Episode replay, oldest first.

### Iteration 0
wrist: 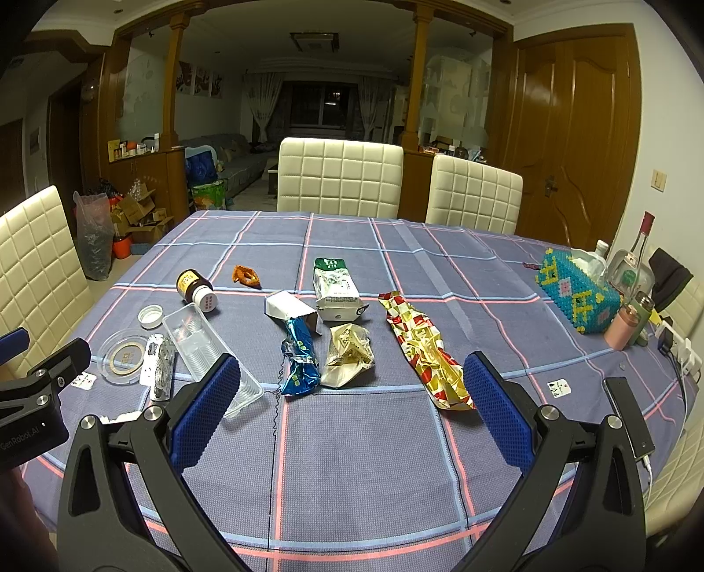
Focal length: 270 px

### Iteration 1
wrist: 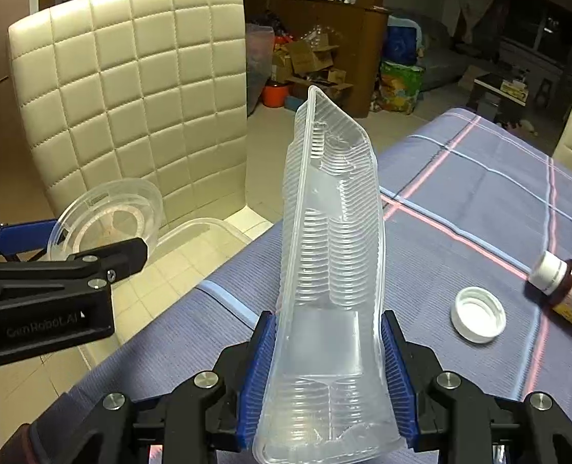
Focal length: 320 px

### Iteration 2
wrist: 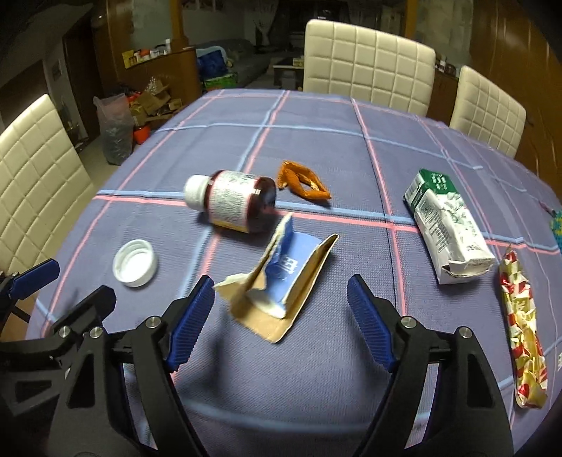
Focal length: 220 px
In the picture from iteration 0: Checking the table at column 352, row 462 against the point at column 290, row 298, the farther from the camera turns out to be the point at column 290, row 298.
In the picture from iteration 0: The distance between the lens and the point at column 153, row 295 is 35cm.
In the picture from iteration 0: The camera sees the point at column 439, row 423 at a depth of 24cm.
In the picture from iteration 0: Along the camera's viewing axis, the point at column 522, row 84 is 137cm out.
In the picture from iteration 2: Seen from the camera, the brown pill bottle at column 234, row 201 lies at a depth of 15cm.
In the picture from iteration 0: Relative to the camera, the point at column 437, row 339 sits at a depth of 32cm.
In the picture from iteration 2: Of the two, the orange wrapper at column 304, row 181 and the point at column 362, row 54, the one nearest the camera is the orange wrapper at column 304, row 181.
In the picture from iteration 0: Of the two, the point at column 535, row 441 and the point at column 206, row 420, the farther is the point at column 206, row 420.
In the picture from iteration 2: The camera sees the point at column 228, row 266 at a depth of 16cm.
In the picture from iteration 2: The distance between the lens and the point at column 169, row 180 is 22cm.
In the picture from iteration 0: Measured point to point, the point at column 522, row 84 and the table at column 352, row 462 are 246cm apart.
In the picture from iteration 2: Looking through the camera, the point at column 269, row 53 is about 390cm away.
